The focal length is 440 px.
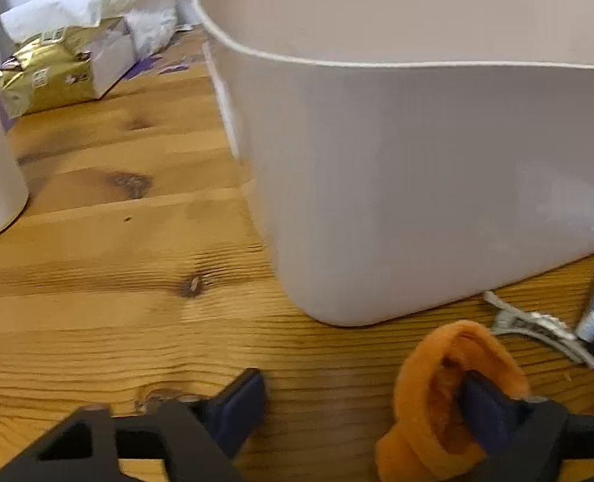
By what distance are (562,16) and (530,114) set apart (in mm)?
270

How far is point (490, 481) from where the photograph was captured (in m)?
0.06

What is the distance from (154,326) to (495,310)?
15.3 cm

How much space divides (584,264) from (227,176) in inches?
8.36

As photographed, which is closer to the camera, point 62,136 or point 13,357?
point 13,357

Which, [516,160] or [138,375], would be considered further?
[138,375]

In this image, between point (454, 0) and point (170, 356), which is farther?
point (454, 0)

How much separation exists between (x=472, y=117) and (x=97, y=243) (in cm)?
20.8

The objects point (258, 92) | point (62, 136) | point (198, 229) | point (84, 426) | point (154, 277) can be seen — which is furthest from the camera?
point (62, 136)

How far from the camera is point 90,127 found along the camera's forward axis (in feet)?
1.13

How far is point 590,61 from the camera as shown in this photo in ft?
0.88

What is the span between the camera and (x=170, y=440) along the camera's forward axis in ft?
0.27

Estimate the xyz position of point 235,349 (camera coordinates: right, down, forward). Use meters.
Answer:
(-0.026, 0.045, 0.176)

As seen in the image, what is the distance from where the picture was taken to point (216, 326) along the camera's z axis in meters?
0.19

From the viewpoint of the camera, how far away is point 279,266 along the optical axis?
172 mm

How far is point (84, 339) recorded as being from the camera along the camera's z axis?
7.28 inches

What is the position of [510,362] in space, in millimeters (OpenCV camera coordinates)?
(70, 40, 128)

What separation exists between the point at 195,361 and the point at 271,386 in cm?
3.5

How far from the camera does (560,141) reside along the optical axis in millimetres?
115

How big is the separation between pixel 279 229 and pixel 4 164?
0.22 metres

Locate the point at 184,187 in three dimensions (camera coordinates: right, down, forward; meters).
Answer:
(-0.070, -0.033, 0.263)

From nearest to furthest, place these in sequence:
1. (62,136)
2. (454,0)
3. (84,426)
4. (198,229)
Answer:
(84,426) → (198,229) → (454,0) → (62,136)

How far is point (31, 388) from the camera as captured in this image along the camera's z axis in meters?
0.17
